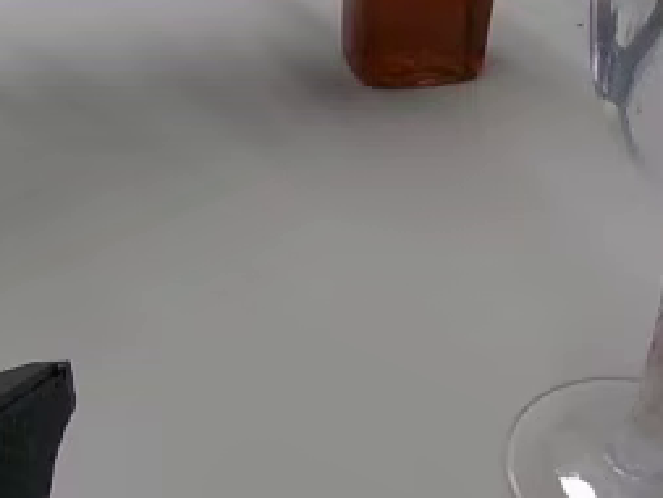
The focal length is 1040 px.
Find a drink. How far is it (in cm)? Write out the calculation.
Location: (415, 6)
Opposite edges: (344, 13), (491, 13)
Size in the image = 491 - 344 = 147 px
Actual size ≈ 5.7 cm
Distance = focal length * actual size / size in the image = 1040 * 5.7 / 147 = 40.3 cm
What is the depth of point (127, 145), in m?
0.369
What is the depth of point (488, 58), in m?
0.429
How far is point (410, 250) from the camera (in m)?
0.323
